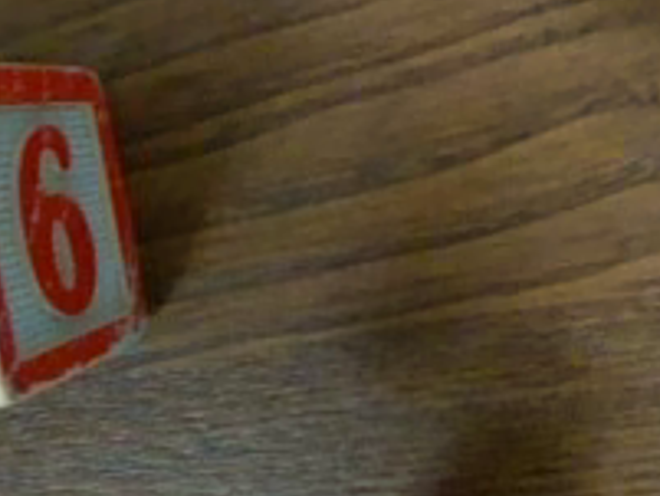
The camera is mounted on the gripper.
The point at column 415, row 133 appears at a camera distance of 112 mm.
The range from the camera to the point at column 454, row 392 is 115 mm.
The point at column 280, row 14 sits 114 mm from the camera.
